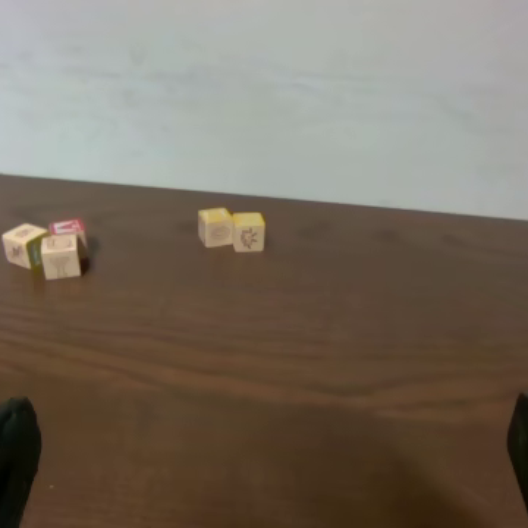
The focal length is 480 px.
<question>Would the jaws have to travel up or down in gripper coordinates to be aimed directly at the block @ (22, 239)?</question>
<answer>down</answer>
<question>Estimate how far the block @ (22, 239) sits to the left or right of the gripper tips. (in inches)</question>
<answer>left: 8.6</answer>
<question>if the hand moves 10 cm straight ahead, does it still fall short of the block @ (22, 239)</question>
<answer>yes</answer>
